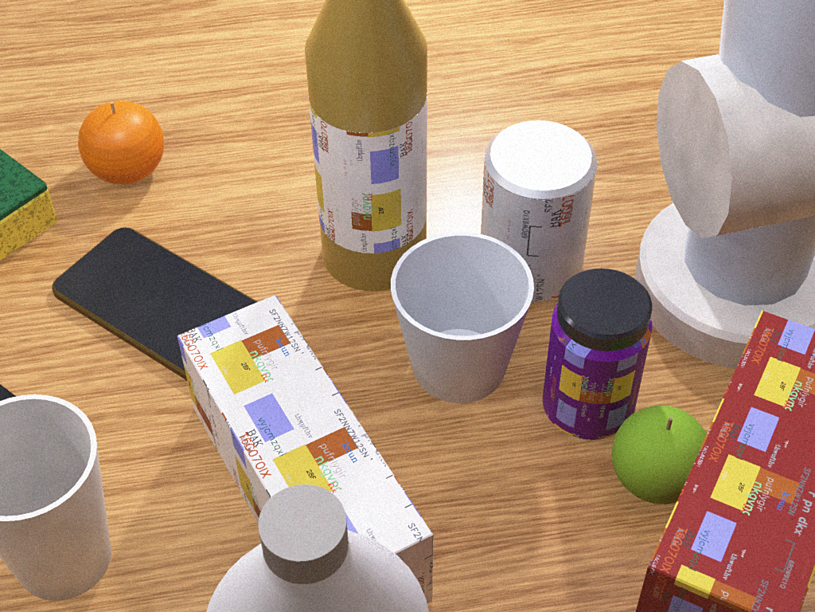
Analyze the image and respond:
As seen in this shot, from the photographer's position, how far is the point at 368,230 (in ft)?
2.86

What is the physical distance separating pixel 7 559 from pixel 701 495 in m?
0.39

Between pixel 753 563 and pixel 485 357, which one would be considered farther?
pixel 485 357

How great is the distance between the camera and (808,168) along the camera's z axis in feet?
2.46

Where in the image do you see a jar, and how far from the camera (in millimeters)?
(596,352), 765 millimeters

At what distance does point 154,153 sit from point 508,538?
39.8 cm

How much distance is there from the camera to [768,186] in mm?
752

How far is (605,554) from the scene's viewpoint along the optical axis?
2.562 ft

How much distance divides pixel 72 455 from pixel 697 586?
1.244ft

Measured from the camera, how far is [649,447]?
2.520 feet

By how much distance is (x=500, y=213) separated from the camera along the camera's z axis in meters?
0.85

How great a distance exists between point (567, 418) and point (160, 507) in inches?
10.27

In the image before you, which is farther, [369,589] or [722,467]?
[722,467]

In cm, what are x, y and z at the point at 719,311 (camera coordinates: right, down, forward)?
(20.7, 0.4, 85.7)

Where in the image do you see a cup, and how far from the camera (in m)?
(37, 478), 0.766 m

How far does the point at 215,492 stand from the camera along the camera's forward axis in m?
0.81

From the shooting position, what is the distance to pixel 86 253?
0.93 m

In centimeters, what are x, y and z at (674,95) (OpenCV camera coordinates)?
(16.5, -13.0, 80.0)

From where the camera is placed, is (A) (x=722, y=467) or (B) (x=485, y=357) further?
(B) (x=485, y=357)
